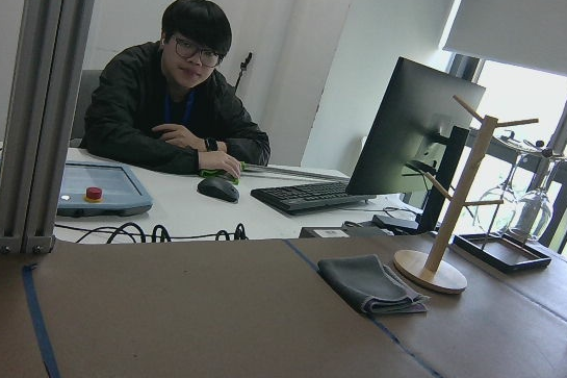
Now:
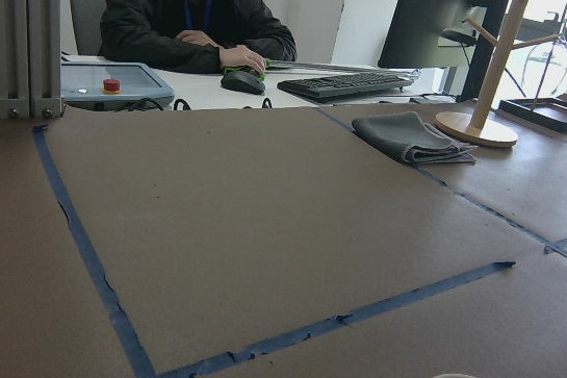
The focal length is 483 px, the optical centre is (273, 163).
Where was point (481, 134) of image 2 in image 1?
[434, 279]
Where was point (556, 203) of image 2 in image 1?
[495, 365]
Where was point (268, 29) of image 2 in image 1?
[246, 133]
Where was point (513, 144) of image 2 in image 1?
[462, 290]
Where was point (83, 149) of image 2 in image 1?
[68, 293]
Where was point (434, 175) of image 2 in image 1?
[388, 329]
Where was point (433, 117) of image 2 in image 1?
[392, 255]
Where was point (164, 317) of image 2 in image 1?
out of view
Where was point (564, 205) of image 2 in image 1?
[502, 367]
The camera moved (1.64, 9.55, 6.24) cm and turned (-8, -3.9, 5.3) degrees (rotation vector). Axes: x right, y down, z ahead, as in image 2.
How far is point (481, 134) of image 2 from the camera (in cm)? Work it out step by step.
Same point in image 1: (434, 279)
Lens distortion: small
Corrected for the turn = (434, 279) rotated by (8, 3.9, -5.3) degrees = (475, 195)
Shift in y = 195 - 134 = 61 px
Pixels from centre = 195 - 163 = 32 px
Depth = (focal length × move down - pixels from centre × move ahead) / shift = (483 × 9.55 - 32 × 6.24) / 61 = (4612.65 - 199.68) / 61 = 4412.97 / 61 = 72.3 cm
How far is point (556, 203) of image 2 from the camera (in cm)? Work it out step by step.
Same point in image 1: (495, 365)
Lens distortion: small
Corrected for the turn = (495, 365) rotated by (8, 3.9, -5.3) degrees = (540, 273)
Shift in y = 273 - 203 = 70 px
Pixels from centre = 273 - 163 = 110 px
Depth = (focal length × move down - pixels from centre × move ahead) / shift = (483 × 9.55 - 110 × 6.24) / 70 = (4612.65 - 686.4) / 70 = 3926.25 / 70 = 56.1 cm
